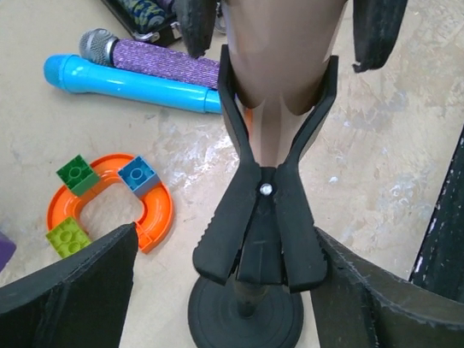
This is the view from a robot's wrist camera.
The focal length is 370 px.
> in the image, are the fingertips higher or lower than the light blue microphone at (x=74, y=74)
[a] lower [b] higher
[a]
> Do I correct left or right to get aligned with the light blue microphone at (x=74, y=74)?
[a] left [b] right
[a]
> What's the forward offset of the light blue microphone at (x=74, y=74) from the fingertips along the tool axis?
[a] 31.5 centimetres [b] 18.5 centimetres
[a]
